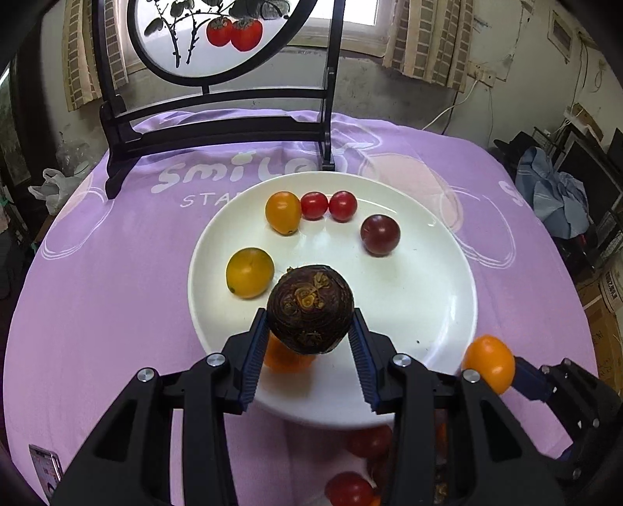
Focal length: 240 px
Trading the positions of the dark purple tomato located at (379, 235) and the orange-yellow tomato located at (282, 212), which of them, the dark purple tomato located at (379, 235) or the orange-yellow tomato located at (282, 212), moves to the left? The dark purple tomato
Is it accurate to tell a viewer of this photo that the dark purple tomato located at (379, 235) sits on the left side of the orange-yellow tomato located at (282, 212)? No
